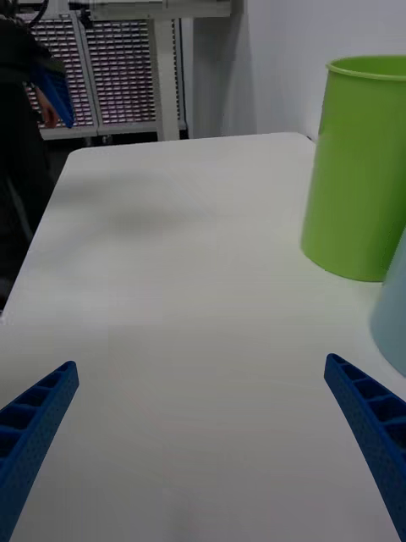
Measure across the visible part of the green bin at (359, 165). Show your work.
True span: about 26.7 cm
Edges: (346, 278), (380, 56)
Apparent span = sqrt((380 - 346)^2 + (278 - 56)^2) = 225 px
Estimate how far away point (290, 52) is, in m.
0.904
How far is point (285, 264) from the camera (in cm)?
44.7
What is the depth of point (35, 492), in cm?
23.9
